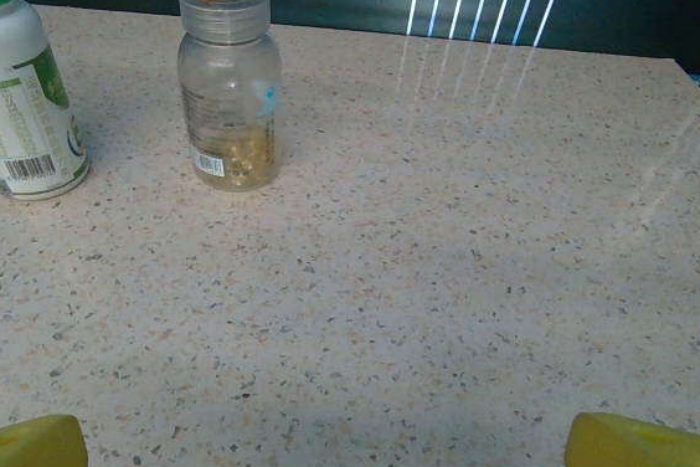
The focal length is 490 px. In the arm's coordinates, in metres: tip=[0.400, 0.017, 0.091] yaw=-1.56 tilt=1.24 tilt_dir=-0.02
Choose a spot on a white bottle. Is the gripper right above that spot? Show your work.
White bottle: pixel (5, 81)
Where the gripper would land: below the picture
Offset right in the picture: about -0.135 m
Offset up in the picture: about 0.159 m
Picture right, in the arm's axes = (cos(yaw), sin(yaw)) = (cos(-1.56), sin(-1.56)) = (0.011, -1.000)
Picture up, in the arm's axes = (-sin(yaw), cos(yaw)) = (1.000, 0.011)
Move = offset right * picture right + offset up * picture up = -0.135 * (0.011, -1.000) + 0.159 * (1.000, 0.011) = (0.158, 0.137) m
Target = tip + move = (0.400, 0.017) + (0.158, 0.137) = (0.558, 0.154) m
Distance to move = sqrt(0.158^2 + 0.137^2) = 0.209 m
Lined up (within 0.02 m)? 0.209 >= 0.02, so no
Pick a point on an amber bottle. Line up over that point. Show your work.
Amber bottle: pixel (230, 87)
Where the gripper would land: below the picture
Offset right in the picture: about -0.040 m
Offset up in the picture: about 0.172 m
Picture right, in the arm's axes = (cos(yaw), sin(yaw)) = (cos(-1.56), sin(-1.56)) = (0.011, -1.000)
Picture up, in the arm's axes = (-sin(yaw), cos(yaw)) = (1.000, 0.011)
Move = offset right * picture right + offset up * picture up = -0.040 * (0.011, -1.000) + 0.172 * (1.000, 0.011) = (0.172, 0.042) m
Target = tip + move = (0.400, 0.017) + (0.172, 0.042) = (0.572, 0.059) m
Distance to move = sqrt(0.172^2 + 0.042^2) = 0.177 m
Lined up before the move (within 0.02 m)? 0.177 >= 0.02, so no
